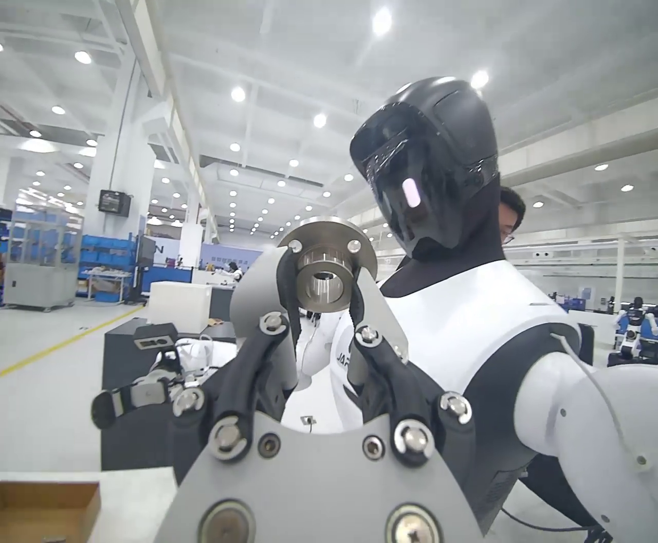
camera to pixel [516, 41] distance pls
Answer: 3.32 m
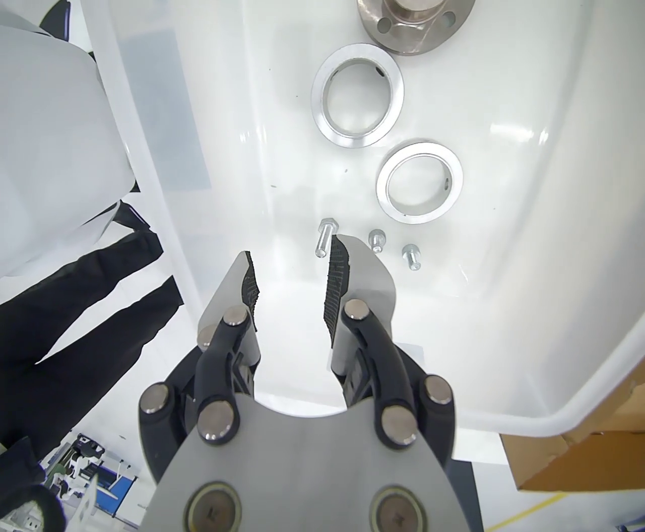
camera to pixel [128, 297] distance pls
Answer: 1.40 m
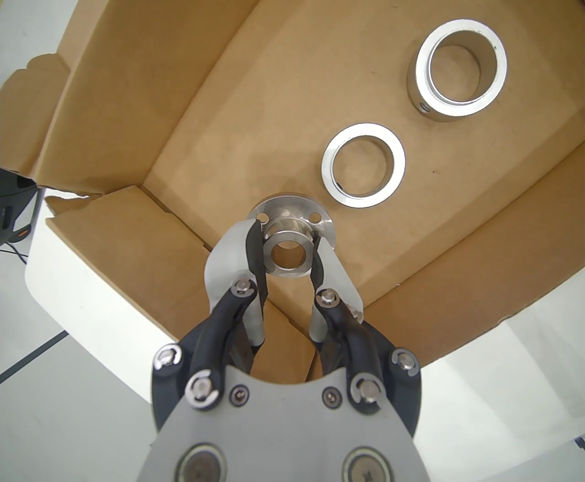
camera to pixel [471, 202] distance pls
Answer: 0.14 m
